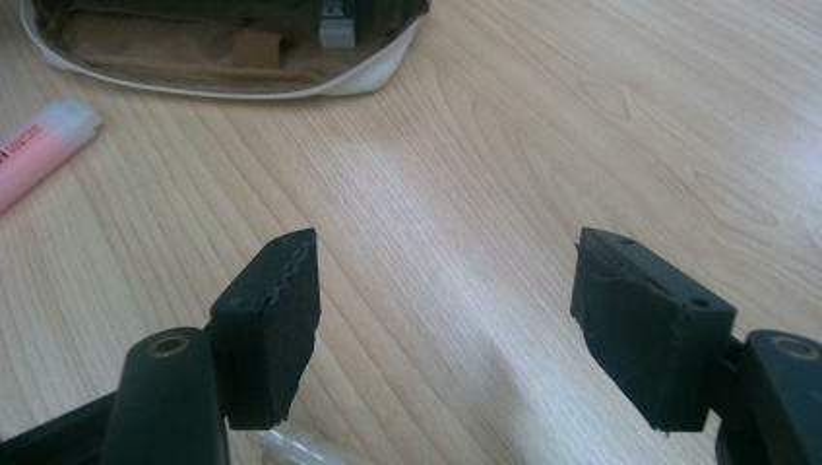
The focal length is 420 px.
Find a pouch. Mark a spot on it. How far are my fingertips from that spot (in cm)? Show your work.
Where the fingertips would meet: pixel (443, 256), depth ~ 11.2 cm
Pouch: pixel (221, 59), depth ~ 22.4 cm
Forward = object depth - fingertip depth = 22.4 - 11.2 = 11.2 cm
Right of the fingertips ~ -10.9 cm
Down from the fingertips ~ -9.9 cm
Total distance = sqrt(forward**2 + right**2 + down**2) = sqrt(11.2**2 + (-10.9)**2 + (-9.9)**2) = 18.5 cm
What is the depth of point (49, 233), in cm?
18.7
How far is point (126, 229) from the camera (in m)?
0.186
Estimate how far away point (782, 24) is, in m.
0.226
